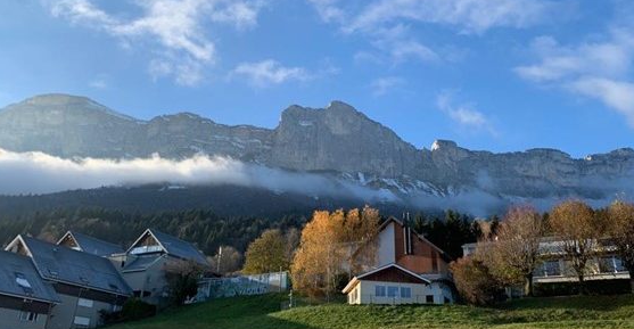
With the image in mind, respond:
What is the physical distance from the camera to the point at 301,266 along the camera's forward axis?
60246mm

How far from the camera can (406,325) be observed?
136 feet

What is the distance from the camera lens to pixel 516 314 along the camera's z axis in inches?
1716

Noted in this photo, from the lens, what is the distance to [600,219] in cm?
5555

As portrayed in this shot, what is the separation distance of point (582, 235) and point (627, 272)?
840 centimetres

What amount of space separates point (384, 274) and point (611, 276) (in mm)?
23842

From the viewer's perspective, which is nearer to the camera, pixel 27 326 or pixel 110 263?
pixel 27 326

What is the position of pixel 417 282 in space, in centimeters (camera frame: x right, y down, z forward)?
(904, 1068, 5424)

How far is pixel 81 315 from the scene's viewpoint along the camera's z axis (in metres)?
62.6

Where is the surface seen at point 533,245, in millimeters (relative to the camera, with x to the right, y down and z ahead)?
(19901, 7441, 55064)

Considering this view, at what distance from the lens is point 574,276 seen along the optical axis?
57.8 m

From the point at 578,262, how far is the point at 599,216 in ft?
15.6

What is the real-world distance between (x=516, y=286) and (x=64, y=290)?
44.9 meters

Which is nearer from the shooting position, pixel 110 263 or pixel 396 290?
pixel 396 290

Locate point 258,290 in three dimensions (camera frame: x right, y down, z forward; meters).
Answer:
(-6.31, 13.78, 66.10)

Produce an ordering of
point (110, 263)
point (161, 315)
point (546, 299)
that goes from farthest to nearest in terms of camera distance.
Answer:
point (110, 263), point (161, 315), point (546, 299)

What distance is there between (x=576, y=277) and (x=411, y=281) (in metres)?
16.8

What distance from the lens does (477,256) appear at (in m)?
56.5

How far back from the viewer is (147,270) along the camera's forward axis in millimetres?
72626

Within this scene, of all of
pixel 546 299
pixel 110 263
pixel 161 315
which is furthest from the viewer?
pixel 110 263

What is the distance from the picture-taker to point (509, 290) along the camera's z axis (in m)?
56.3

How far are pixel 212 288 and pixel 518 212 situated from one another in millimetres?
34415
